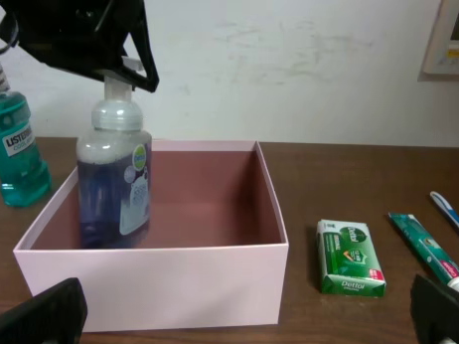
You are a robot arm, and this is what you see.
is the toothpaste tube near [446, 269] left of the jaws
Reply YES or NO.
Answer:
NO
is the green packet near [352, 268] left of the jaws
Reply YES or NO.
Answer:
NO
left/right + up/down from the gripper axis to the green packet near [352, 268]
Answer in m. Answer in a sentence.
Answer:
To line the gripper up with the green packet near [352, 268] in its own frame, it should move 0.105 m to the right and 0.132 m down.
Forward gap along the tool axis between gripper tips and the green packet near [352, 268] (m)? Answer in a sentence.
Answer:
Projected onto the approach axis, the distance from the fingertips to the green packet near [352, 268] comes to 0.168 m.
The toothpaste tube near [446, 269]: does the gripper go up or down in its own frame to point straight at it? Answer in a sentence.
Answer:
For pointing at the toothpaste tube near [446, 269], the required vertical shift in gripper coordinates is down.
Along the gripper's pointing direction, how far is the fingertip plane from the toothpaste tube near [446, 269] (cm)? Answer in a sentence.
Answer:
The approach-axis offset between the TCP and the toothpaste tube near [446, 269] is 17.8 cm.
